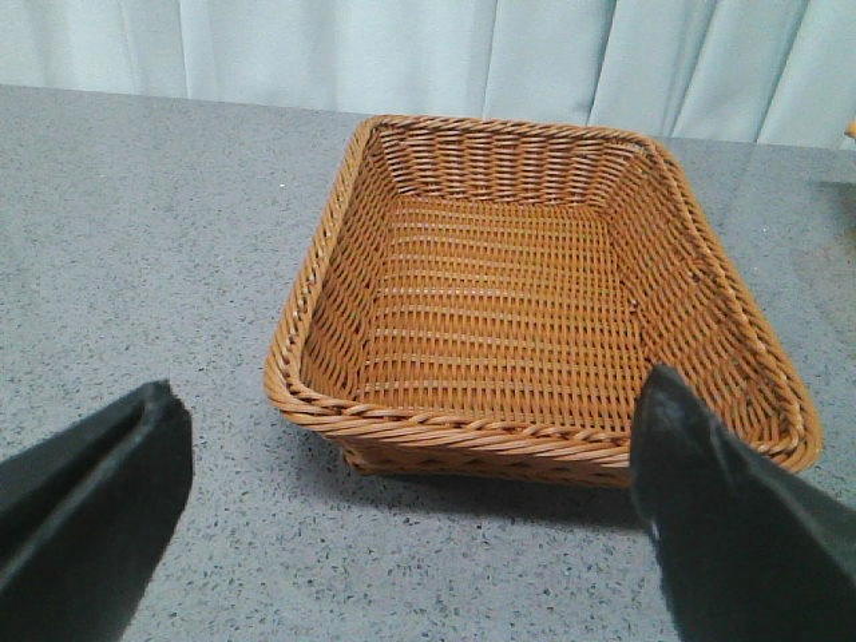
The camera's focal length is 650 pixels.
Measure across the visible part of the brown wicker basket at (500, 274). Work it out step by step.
Actual span ≈ 24.2 cm
Edges: (293, 288), (761, 315)
Span in pixels = √((761 − 293)² + (315 − 288)²) = 469 px
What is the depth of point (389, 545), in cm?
29.3
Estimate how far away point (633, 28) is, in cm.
65.0
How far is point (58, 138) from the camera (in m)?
0.602
